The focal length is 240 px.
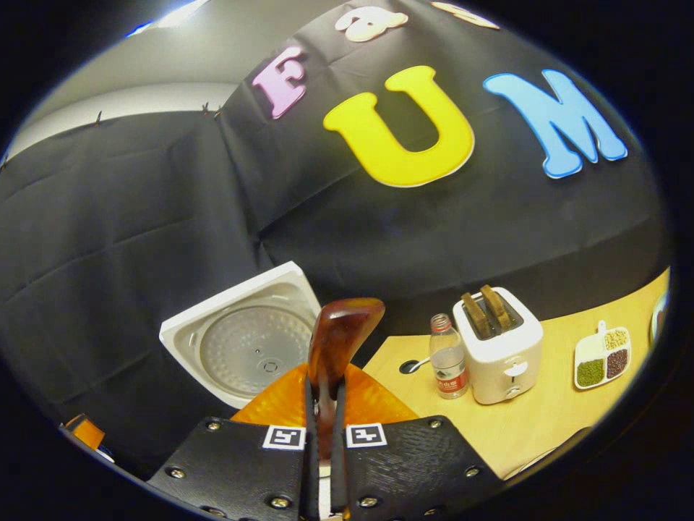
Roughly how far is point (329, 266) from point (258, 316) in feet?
1.476

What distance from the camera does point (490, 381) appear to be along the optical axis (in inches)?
11.07

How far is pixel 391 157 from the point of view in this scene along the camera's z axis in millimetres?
505

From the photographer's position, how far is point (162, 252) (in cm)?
59.6

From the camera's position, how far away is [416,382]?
47.8cm

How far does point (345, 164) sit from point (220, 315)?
0.524 meters

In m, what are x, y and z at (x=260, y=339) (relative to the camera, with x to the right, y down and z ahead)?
(-0.122, 0.129, 0.300)

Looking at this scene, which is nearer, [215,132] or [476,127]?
[476,127]

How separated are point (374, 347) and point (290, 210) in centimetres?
61.3

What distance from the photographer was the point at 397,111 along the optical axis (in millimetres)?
447

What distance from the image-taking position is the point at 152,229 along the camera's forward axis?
584 millimetres

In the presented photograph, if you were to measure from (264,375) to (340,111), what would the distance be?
710mm

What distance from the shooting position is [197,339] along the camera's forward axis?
0.824ft

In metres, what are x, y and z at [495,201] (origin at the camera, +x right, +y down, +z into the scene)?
(0.341, -0.150, 0.433)

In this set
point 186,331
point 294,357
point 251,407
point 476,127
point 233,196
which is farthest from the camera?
point 233,196

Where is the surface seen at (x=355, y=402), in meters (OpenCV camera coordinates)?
(0.006, 0.072, 0.087)

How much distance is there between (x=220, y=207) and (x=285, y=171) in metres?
0.337

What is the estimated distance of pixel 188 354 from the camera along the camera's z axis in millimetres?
246

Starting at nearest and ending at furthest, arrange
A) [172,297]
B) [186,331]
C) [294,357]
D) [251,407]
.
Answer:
[251,407]
[186,331]
[294,357]
[172,297]

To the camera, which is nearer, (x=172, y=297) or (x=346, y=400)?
(x=346, y=400)

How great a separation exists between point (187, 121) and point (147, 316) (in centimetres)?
111.2

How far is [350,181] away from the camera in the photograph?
598mm

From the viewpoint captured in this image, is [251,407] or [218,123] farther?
[218,123]
